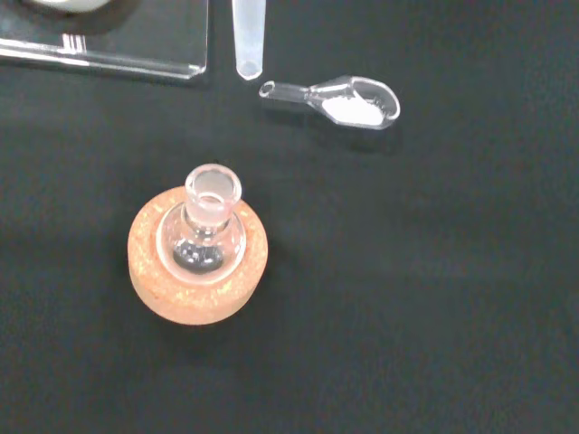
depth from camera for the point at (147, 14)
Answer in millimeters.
That's 413 millimeters.
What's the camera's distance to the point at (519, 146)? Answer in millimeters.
450 millimeters, roughly.
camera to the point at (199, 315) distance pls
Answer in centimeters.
That's 30.4 centimeters.
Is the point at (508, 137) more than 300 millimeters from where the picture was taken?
Yep.
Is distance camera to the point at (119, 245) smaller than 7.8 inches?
Nope.
